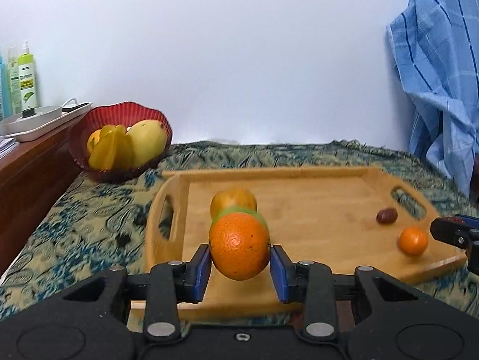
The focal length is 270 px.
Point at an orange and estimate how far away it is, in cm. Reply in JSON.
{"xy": [238, 237], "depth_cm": 14.0}
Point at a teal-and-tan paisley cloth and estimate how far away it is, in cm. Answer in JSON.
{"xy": [93, 229], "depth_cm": 33.4}
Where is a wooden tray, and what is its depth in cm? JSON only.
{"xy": [319, 212], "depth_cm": 36.2}
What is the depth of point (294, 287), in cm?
10.0
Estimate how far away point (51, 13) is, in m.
0.52
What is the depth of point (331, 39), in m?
0.66
